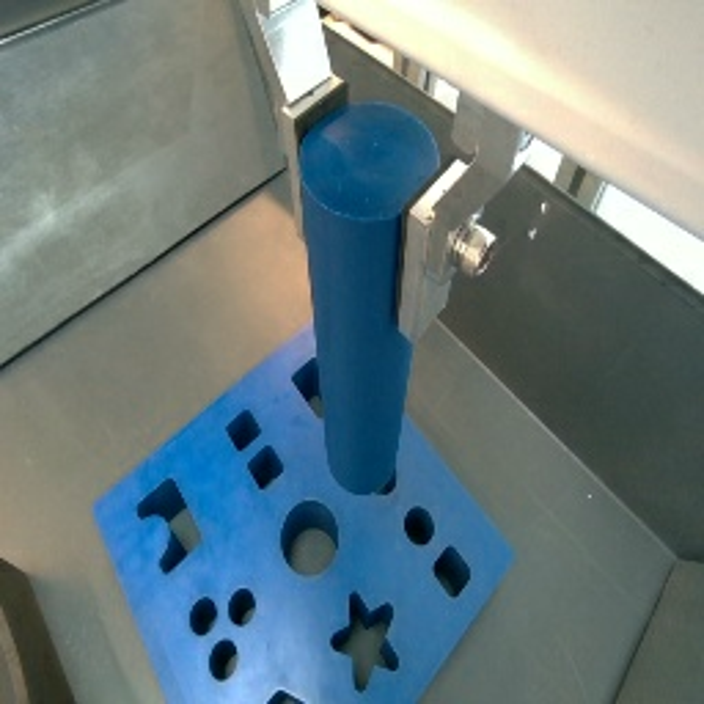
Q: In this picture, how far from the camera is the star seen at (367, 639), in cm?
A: ~32.6 centimetres
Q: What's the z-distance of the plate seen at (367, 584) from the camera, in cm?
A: ~30.0 centimetres
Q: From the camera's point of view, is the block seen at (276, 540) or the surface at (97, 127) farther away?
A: The surface at (97, 127)
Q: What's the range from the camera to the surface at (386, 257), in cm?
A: ~11.9 centimetres
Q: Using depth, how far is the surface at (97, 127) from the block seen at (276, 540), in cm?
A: ~38.3 centimetres
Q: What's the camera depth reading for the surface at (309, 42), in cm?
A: ~12.4 centimetres
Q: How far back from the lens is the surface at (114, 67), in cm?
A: ~43.8 centimetres
